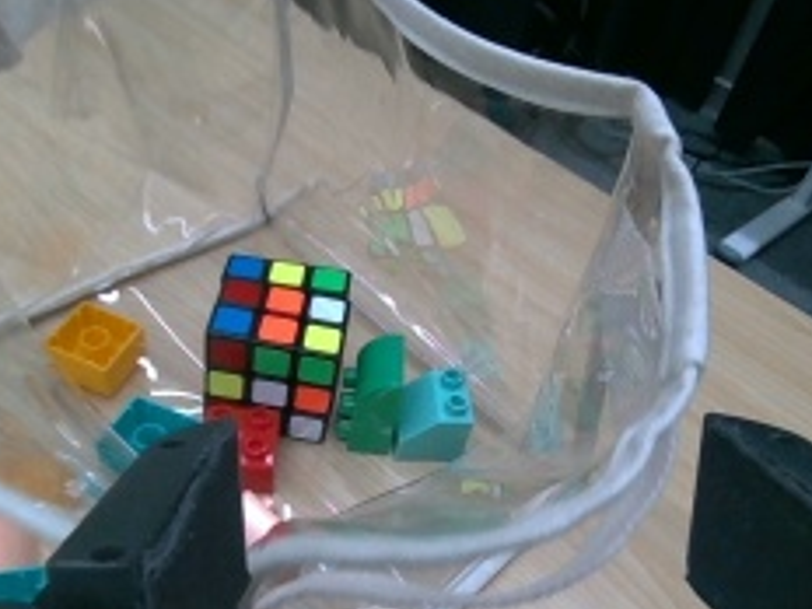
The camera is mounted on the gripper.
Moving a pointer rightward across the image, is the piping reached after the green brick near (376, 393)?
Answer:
yes
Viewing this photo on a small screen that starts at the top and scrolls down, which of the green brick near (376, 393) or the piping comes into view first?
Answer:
the piping
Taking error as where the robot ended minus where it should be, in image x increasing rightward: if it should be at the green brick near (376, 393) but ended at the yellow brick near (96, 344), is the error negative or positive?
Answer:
negative
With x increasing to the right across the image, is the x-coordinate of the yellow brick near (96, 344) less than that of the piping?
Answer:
yes
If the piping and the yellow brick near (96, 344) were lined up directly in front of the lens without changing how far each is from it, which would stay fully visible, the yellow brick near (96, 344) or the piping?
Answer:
the piping
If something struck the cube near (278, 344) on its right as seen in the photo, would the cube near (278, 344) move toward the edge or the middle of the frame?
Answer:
the edge
